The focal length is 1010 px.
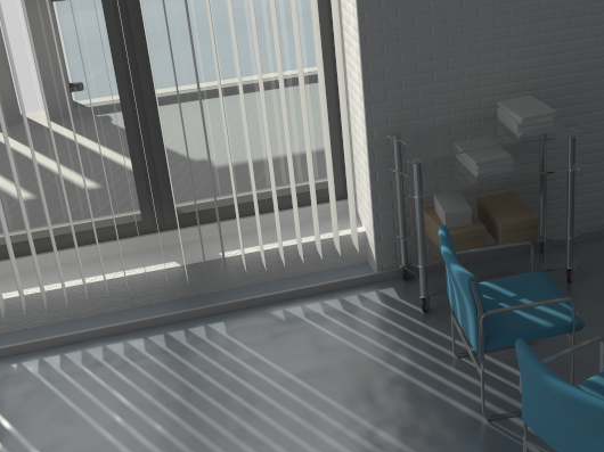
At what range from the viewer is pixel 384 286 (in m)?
5.37

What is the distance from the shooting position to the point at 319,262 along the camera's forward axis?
5570mm

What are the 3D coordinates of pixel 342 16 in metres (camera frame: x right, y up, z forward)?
(0.21, 1.07, 5.15)

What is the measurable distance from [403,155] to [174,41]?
4.33 ft

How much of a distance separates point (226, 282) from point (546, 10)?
7.24 ft

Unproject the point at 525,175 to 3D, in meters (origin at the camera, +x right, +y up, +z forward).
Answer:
(1.10, 0.25, 4.87)

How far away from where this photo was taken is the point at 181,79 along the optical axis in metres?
5.38

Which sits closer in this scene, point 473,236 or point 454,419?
point 454,419

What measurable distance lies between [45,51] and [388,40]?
1716 millimetres

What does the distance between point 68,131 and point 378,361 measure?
6.64 feet

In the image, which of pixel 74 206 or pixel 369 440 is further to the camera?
pixel 74 206

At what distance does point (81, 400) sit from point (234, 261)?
1.13m

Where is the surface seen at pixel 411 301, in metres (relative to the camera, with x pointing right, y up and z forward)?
(0.57, -0.39, 5.21)

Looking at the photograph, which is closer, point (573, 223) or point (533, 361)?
point (533, 361)

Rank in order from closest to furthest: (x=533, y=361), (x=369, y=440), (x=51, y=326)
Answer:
(x=533, y=361) → (x=369, y=440) → (x=51, y=326)

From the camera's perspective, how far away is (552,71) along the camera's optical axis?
16.9 feet

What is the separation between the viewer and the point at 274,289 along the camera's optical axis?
546cm

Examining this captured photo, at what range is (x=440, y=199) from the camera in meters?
5.06

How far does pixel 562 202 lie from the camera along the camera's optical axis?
550 centimetres

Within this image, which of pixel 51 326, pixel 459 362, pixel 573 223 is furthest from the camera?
pixel 51 326

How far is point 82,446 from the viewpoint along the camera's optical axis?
4439 millimetres

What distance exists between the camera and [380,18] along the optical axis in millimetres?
4840

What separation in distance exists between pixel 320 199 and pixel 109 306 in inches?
50.7
